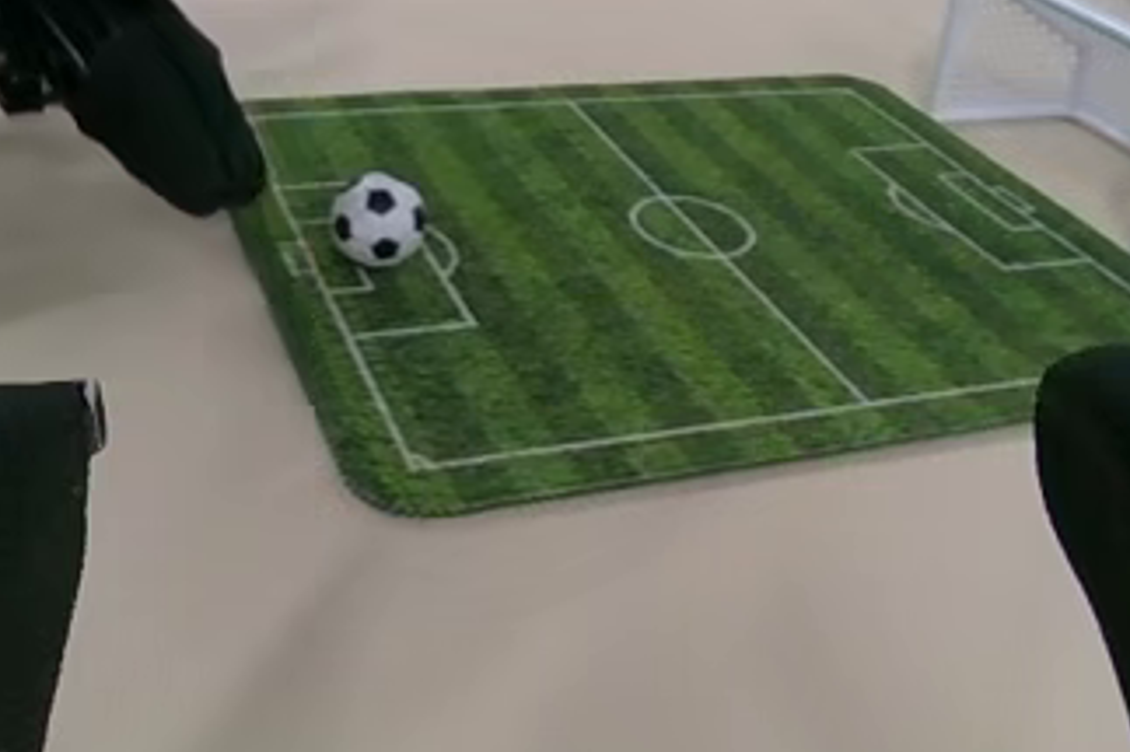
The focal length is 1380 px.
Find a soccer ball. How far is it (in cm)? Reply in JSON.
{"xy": [379, 225], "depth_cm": 31.9}
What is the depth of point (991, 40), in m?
0.469
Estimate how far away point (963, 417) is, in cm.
30.0
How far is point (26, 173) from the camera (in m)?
0.359
